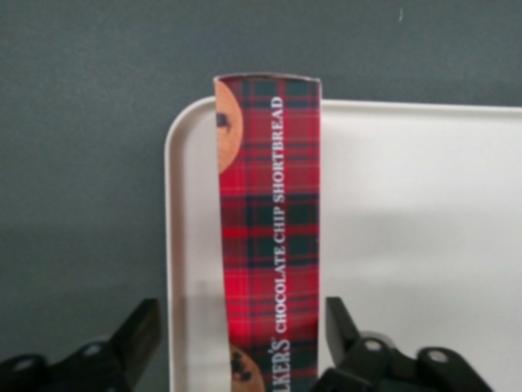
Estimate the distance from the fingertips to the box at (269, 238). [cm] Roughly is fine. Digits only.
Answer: 5
